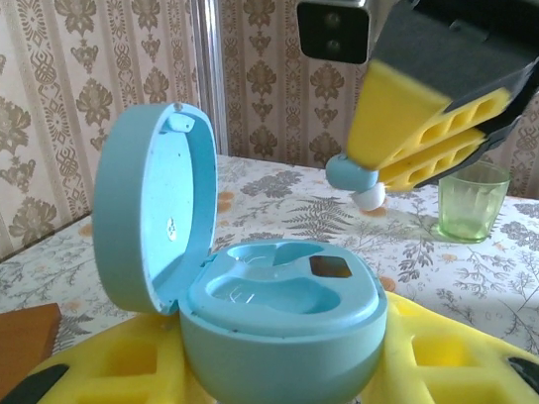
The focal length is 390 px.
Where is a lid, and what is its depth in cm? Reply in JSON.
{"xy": [154, 215], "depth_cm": 7.7}
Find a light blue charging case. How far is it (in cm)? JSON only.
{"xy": [283, 317], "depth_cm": 5.9}
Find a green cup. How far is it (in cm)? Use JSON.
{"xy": [473, 193], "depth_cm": 46.4}
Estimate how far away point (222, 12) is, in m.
0.781
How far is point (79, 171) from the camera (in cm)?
58.5
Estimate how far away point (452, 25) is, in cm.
15.5
